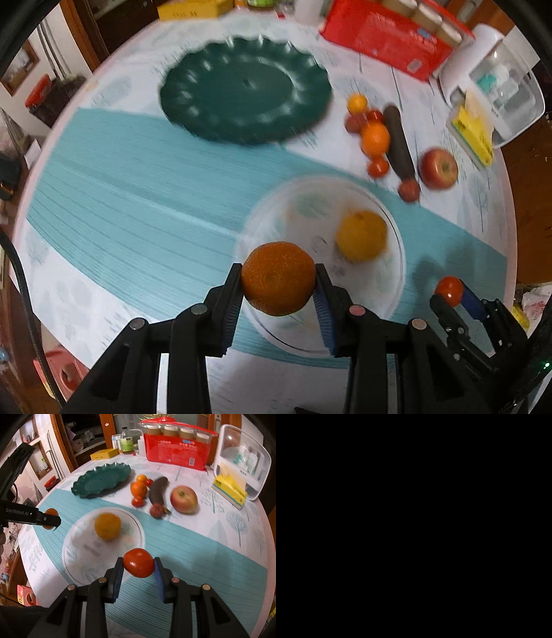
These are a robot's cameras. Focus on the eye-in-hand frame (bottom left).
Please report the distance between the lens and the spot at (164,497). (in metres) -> around 0.276 m
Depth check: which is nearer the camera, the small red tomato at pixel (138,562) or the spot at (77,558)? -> the small red tomato at pixel (138,562)
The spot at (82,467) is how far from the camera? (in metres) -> around 0.532 m
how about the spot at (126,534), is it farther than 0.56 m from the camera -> no
